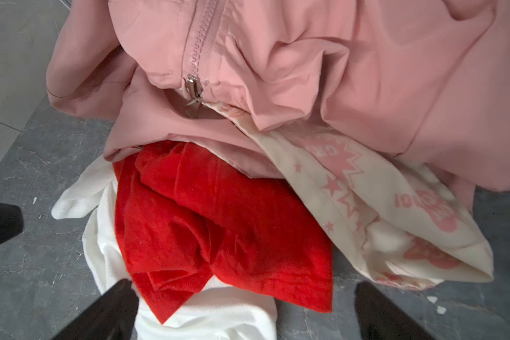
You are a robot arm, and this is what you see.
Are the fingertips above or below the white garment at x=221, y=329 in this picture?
Above.
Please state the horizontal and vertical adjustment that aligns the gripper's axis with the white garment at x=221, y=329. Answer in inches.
Left by 0.6 inches and down by 4.0 inches.
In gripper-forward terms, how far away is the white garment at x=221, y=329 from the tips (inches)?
1.6 inches.
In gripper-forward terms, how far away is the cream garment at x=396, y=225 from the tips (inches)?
2.1 inches.
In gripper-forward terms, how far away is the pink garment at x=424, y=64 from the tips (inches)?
3.7 inches.
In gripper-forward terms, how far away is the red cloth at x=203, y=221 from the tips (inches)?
2.0 inches.
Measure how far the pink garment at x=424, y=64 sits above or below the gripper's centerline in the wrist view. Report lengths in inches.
Up by 2.8 inches.
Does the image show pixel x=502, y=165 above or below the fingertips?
Above.
